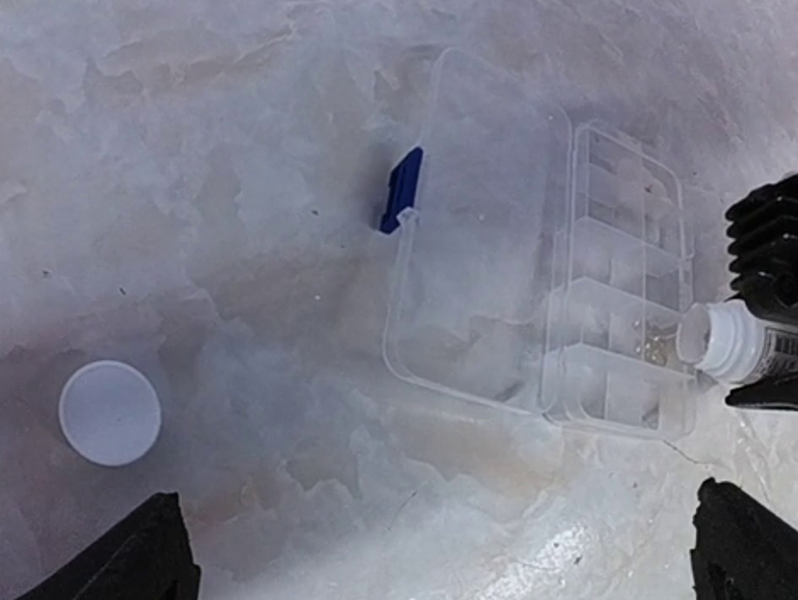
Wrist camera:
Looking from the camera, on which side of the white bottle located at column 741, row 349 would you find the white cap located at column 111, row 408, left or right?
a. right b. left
b
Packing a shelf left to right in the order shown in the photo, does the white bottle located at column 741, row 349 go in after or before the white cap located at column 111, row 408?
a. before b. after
b
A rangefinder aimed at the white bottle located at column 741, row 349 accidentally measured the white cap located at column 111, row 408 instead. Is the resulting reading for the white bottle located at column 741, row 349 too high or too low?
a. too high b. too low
b
